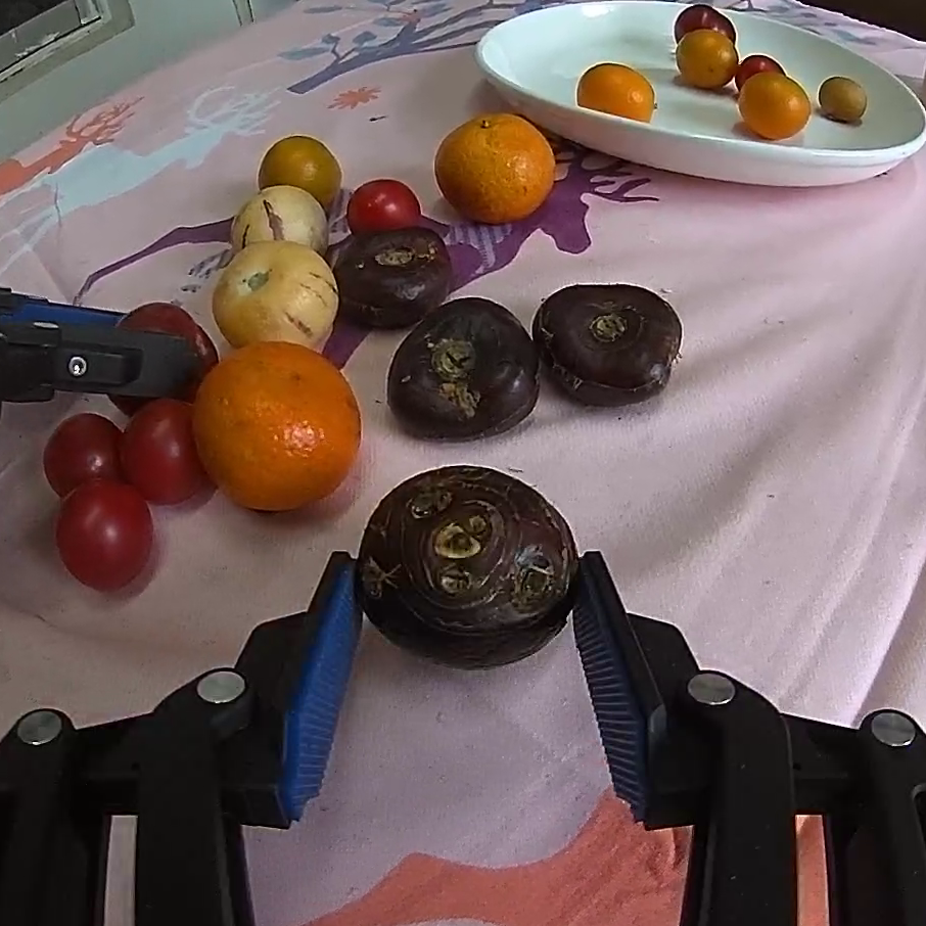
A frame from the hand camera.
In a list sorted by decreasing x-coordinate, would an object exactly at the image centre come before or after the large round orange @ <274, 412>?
Before.
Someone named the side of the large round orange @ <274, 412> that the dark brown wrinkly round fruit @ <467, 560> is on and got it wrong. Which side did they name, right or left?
Left.
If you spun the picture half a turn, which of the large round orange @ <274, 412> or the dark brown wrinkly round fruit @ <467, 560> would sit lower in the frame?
The large round orange.
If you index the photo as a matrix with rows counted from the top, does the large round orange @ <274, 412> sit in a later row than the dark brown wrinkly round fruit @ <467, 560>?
No.
